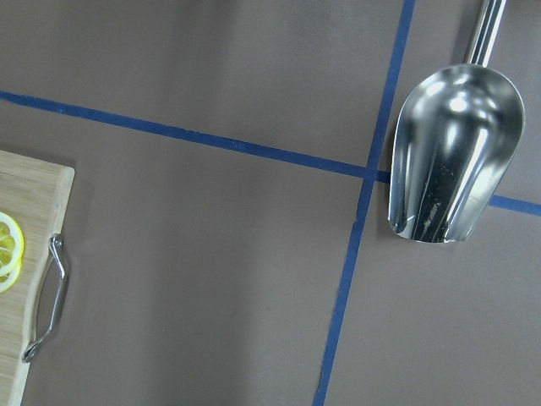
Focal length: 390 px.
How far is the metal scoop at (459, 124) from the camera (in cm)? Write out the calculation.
Actual span ≈ 19.8 cm
Endpoints: (414, 239), (497, 31)
Span in pixels = √((497 − 414)² + (239 − 31)²) = 224 px
Distance = focal length × actual span ÷ span in pixels = 390 × 19.8 ÷ 224 = 34.5 cm
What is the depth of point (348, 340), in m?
0.351
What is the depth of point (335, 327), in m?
0.352
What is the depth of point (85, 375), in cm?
35.9
